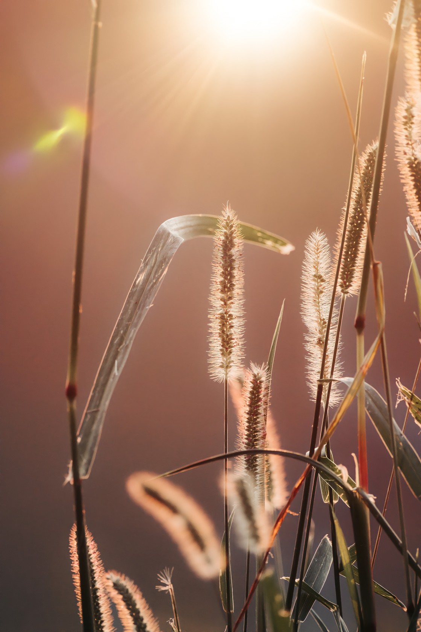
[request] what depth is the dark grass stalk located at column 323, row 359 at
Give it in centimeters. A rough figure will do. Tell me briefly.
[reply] 18 centimetres.
